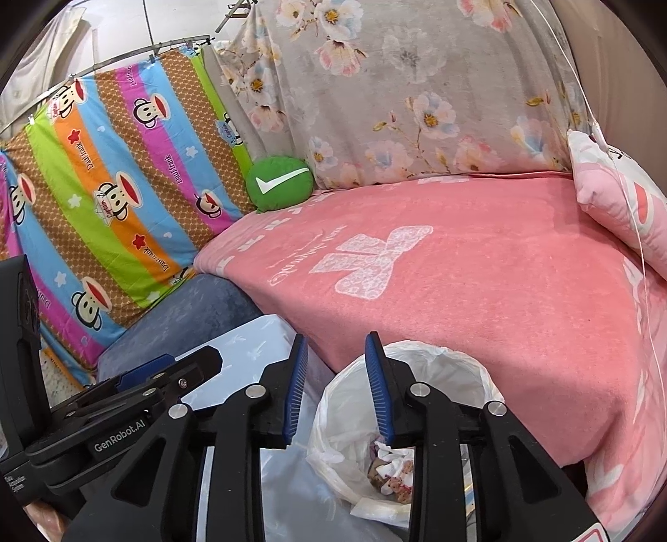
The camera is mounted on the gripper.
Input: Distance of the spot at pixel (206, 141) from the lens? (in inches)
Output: Around 39.7 inches
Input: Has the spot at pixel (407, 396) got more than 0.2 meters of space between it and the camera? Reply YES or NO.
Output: NO
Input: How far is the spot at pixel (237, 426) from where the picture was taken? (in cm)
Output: Around 6.3 centimeters
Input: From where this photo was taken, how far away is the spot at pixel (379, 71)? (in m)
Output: Around 0.656 meters
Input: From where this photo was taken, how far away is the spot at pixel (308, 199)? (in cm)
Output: Around 125.3 centimeters
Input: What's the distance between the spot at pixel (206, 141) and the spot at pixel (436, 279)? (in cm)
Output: Around 119.6 centimeters
